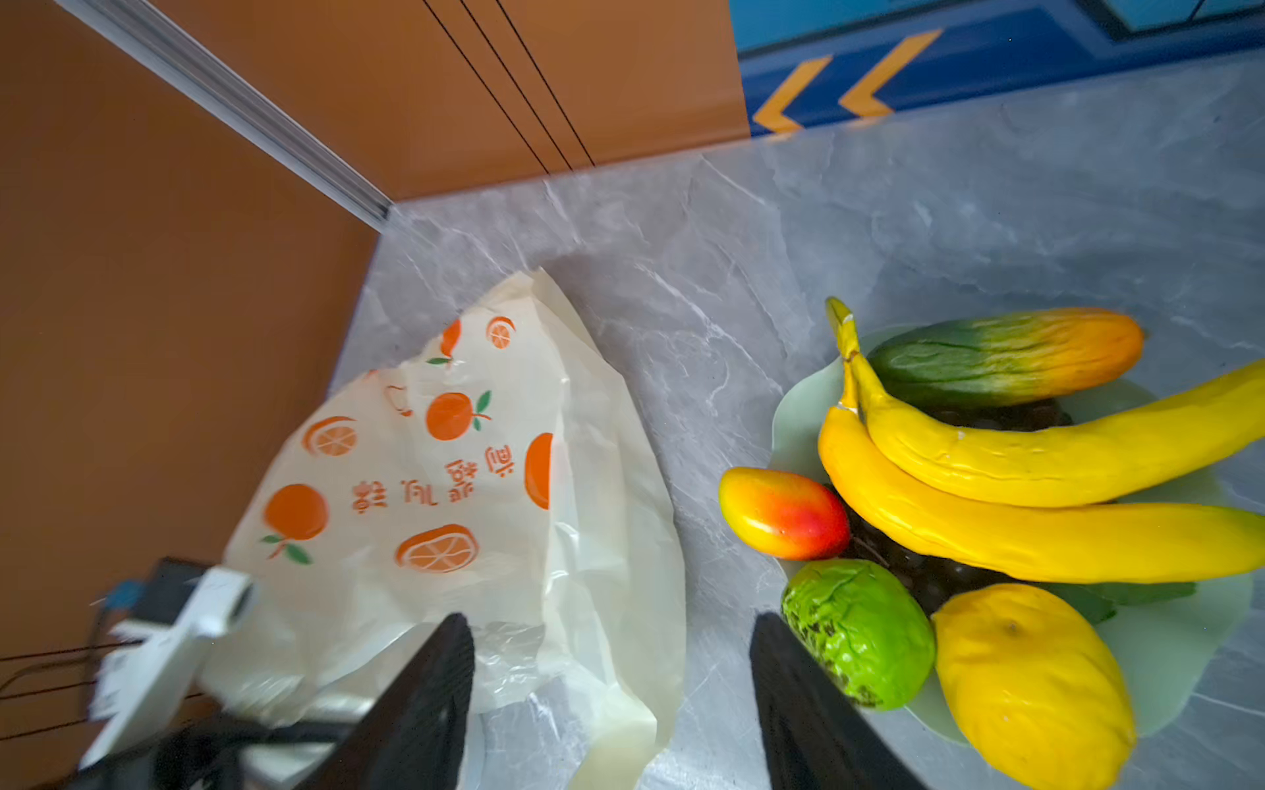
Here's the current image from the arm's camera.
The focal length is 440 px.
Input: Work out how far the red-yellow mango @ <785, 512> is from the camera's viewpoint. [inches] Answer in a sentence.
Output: The distance from the camera to the red-yellow mango @ <785, 512> is 10.6 inches.
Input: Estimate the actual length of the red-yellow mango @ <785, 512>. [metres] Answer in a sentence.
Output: The longest measurement of the red-yellow mango @ <785, 512> is around 0.078 metres.
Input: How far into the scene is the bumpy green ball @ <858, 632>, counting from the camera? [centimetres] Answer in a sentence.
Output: From where the picture was taken, the bumpy green ball @ <858, 632> is about 22.1 centimetres away.
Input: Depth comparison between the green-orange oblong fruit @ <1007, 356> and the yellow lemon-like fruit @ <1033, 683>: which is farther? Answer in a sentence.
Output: Between the green-orange oblong fruit @ <1007, 356> and the yellow lemon-like fruit @ <1033, 683>, the more distant from the lens is the green-orange oblong fruit.
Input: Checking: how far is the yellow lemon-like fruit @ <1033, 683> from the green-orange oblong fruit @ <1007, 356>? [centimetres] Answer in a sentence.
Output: The distance from the yellow lemon-like fruit @ <1033, 683> to the green-orange oblong fruit @ <1007, 356> is 14.9 centimetres.
